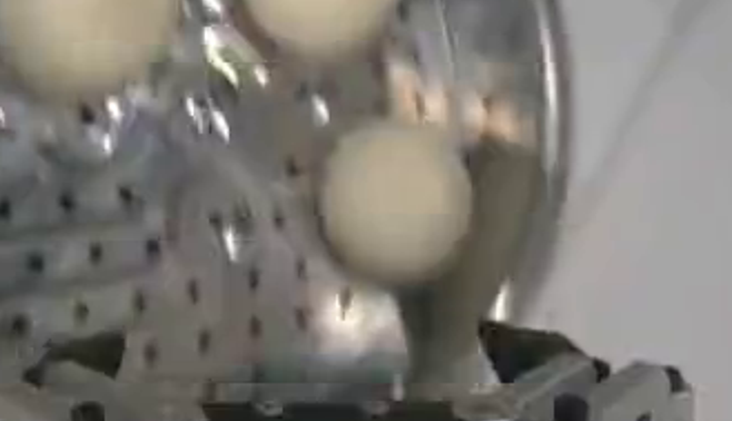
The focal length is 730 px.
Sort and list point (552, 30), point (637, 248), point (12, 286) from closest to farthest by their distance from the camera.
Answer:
point (12, 286), point (552, 30), point (637, 248)

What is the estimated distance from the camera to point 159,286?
29.6 cm

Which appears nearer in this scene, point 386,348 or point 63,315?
point 63,315

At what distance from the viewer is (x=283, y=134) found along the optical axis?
325 mm

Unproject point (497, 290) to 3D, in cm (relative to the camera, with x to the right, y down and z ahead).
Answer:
(5.7, 3.5, 33.6)

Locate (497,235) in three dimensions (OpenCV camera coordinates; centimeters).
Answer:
(5.8, 1.1, 34.2)

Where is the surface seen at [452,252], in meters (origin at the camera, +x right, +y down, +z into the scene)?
(0.037, 0.018, 0.329)

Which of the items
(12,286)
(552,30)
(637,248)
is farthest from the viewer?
(637,248)

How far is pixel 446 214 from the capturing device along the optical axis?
32.4 cm

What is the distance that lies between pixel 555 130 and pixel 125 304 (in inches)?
7.86

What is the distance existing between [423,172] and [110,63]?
14.4 centimetres

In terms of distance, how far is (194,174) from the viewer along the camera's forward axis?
304 mm

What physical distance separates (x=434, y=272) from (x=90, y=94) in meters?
0.166

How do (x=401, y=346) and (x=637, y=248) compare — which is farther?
(x=637, y=248)

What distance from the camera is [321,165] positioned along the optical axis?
0.335 m

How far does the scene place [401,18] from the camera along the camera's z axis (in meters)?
0.339

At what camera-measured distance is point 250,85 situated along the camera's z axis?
0.315 m

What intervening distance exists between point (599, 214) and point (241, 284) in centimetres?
42.9

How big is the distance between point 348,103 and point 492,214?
0.084m

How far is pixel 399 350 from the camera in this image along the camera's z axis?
35.1 centimetres

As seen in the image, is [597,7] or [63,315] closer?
[63,315]

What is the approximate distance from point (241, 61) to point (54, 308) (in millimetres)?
129

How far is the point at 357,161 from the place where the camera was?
32.8 cm
